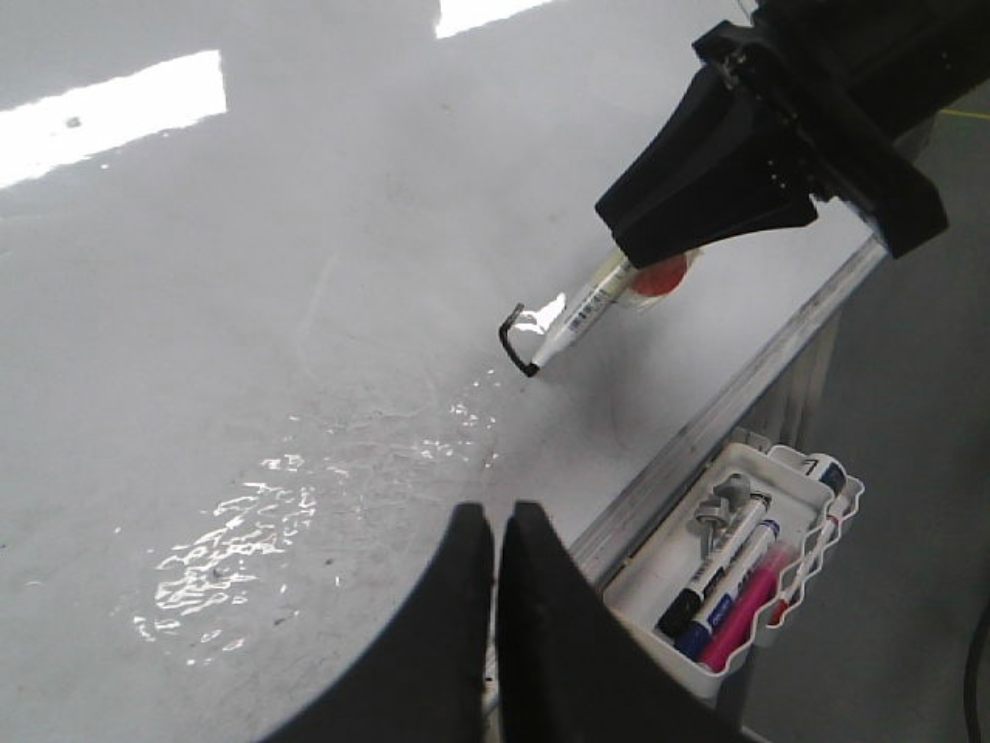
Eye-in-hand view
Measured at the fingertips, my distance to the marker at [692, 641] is 0.411 meters.
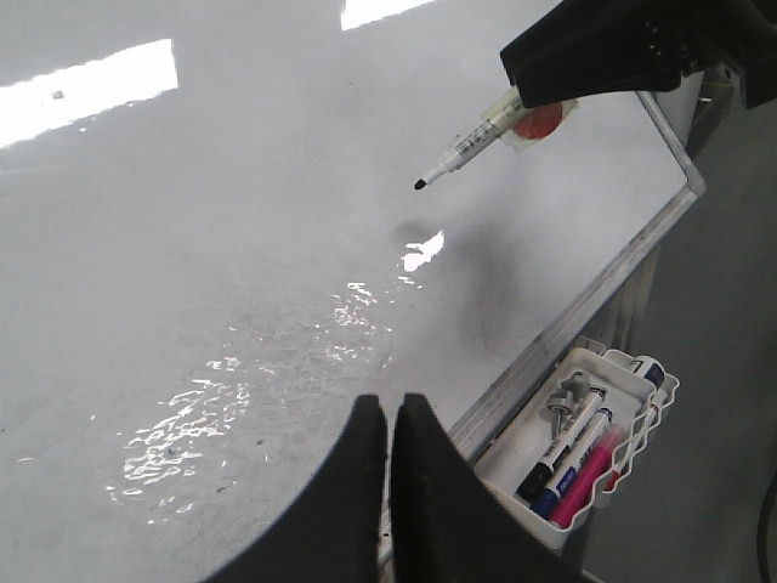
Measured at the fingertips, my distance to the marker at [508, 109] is 0.233 meters.
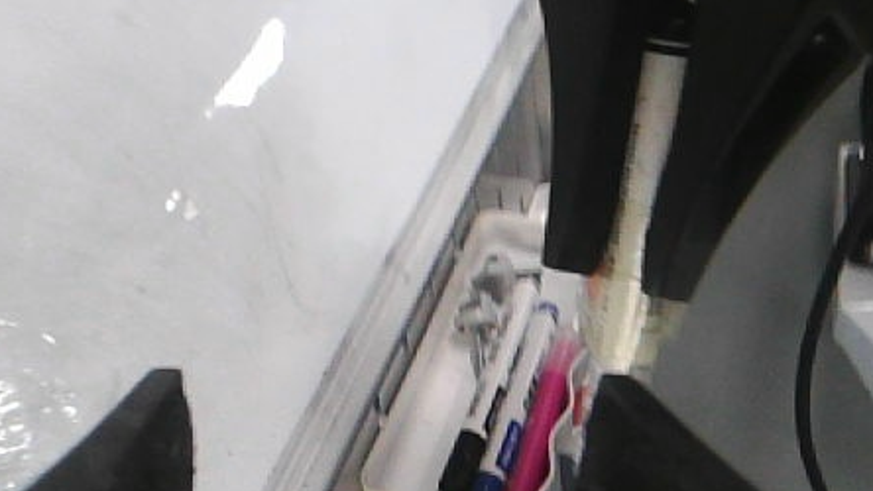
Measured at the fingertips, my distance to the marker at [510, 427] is 0.399 meters.
